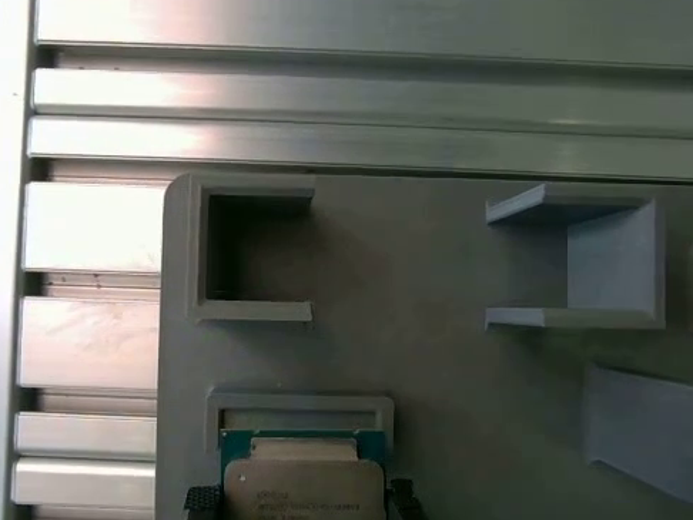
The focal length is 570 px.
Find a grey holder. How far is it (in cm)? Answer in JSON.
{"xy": [611, 231], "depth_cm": 16.4}
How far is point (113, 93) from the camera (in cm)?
19.8
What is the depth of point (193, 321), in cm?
18.7
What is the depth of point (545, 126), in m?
0.197
